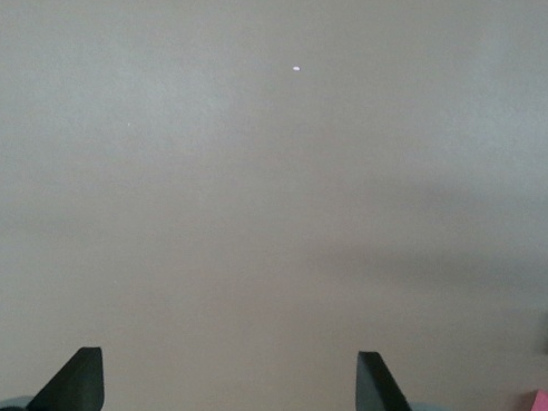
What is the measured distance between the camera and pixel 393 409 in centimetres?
11.6

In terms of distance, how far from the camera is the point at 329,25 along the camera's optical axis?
54.9cm

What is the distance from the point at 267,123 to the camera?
57.0 centimetres

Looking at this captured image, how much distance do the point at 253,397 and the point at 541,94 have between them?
563 mm

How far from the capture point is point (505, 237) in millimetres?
580

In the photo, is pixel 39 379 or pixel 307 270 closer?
pixel 307 270

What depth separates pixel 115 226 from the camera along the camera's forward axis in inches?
23.54

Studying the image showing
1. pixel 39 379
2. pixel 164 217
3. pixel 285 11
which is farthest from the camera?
pixel 39 379

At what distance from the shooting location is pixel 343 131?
568 mm

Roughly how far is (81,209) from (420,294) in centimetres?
48.5

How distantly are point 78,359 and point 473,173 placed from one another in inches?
21.58

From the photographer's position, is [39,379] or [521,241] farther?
[39,379]

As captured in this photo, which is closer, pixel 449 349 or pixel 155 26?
pixel 155 26

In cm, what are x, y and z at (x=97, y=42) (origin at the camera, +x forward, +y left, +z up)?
(56.2, 23.4, 21.5)

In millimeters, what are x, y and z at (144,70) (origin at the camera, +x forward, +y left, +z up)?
(565, 172, 178)

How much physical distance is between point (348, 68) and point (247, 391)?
47.2cm

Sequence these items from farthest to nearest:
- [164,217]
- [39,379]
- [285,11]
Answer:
[39,379], [164,217], [285,11]

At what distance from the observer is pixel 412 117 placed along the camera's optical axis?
562mm

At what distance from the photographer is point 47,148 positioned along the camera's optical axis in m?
0.58

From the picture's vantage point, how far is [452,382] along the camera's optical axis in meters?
0.61

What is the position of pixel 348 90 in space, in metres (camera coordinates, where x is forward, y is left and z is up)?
(0.560, -0.095, 0.147)

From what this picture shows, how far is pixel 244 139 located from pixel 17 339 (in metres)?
0.46

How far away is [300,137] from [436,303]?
0.962 ft
